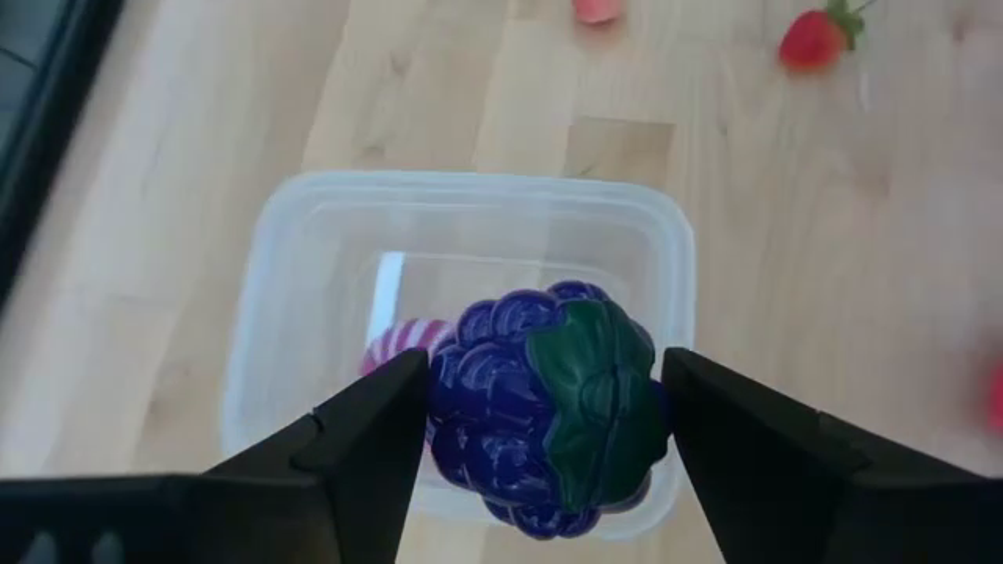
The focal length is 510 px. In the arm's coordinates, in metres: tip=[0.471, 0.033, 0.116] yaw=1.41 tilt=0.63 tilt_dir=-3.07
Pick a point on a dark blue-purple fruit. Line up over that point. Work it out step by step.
Dark blue-purple fruit: pixel (541, 409)
Where the gripper would land: (552, 374)
Gap right in the image ≈ -0.001 m
Gap up in the image ≈ -0.008 m
Image right, in the arm's axes = (cos(yaw), sin(yaw)) = (cos(1.41), sin(1.41)) = (0.160, 0.987)
Image up, in the arm's axes = (-sin(yaw), cos(yaw)) = (-0.987, 0.160)
Move = gap right × image right + gap up × image up = -0.001 × (0.160, 0.987) + (-0.008) × (-0.987, 0.160) = (0.008, -0.002) m
Target = tip + move = (0.471, 0.033) + (0.008, -0.002) = (0.479, 0.031) m
Length of the move = √(0.008² + (-0.002)²) = 0.008 m
Lined up before the move (within 0.02 m)? 0.008 < 0.02, so yes
